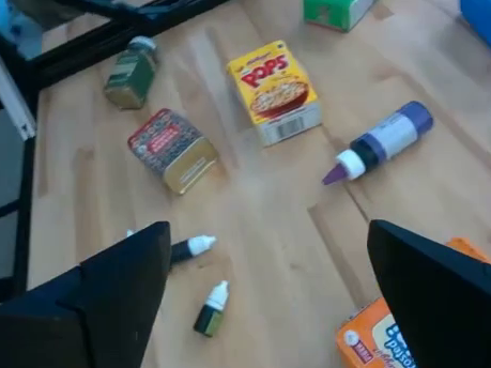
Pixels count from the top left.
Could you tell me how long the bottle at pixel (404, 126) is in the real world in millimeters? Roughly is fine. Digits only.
118
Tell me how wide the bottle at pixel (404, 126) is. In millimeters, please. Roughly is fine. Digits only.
32
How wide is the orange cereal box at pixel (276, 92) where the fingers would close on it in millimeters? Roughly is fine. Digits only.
74
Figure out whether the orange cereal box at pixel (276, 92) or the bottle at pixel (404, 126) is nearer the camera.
bottle
